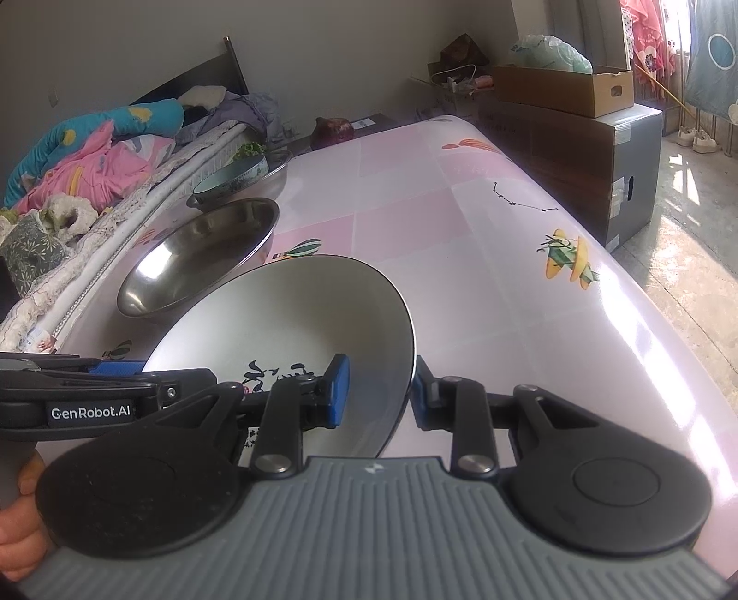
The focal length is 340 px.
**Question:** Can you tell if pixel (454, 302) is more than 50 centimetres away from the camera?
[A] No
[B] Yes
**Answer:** [A] No

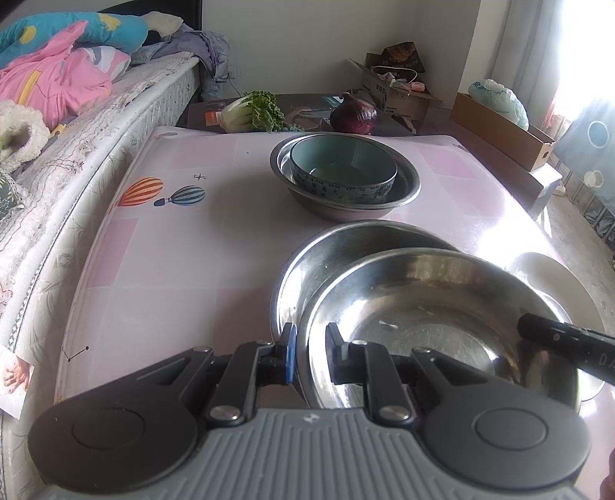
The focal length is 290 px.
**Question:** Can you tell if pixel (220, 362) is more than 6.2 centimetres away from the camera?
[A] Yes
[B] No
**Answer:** [A] Yes

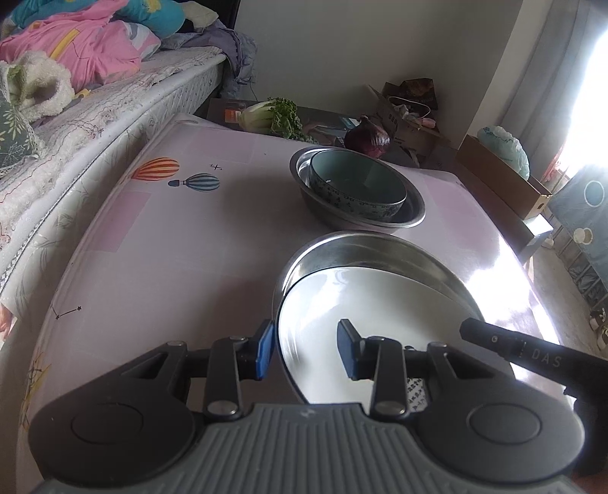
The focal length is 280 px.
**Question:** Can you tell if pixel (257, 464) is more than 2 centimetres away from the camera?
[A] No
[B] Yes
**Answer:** [B] Yes

